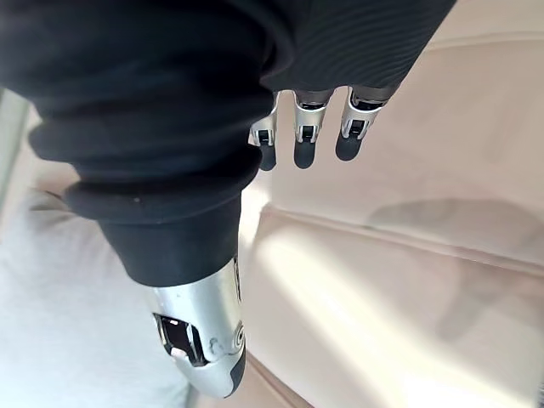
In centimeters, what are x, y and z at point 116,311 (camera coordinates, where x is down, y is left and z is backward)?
(15.4, 23.5, -40.4)

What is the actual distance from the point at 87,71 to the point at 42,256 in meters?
0.54

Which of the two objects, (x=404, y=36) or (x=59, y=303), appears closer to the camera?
(x=404, y=36)

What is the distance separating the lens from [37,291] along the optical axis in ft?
1.36

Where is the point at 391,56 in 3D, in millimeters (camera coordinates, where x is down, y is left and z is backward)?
(-43, -34, -70)

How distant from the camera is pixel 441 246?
22.5 cm

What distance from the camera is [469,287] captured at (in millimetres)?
216

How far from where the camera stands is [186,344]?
7.9 centimetres

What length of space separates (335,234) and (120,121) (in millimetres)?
245

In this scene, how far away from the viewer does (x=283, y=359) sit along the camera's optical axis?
0.28m

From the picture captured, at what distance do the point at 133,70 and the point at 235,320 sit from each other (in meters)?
0.07

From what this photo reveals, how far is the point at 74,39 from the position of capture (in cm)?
3.8

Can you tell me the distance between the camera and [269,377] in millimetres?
293

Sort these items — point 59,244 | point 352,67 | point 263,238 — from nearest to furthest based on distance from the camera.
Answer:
point 352,67 < point 263,238 < point 59,244

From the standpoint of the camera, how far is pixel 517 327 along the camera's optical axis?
20.7cm

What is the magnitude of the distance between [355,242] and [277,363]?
162 millimetres

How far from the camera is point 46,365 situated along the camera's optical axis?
1.272 ft

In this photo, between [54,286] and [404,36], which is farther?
[54,286]

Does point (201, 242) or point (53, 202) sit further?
point (53, 202)

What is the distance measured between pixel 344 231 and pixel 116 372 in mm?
396

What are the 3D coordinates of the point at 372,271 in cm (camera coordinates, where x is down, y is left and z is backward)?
(5.4, -10.0, -23.9)

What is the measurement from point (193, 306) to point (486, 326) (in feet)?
0.83

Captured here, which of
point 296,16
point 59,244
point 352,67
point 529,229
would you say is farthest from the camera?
point 59,244
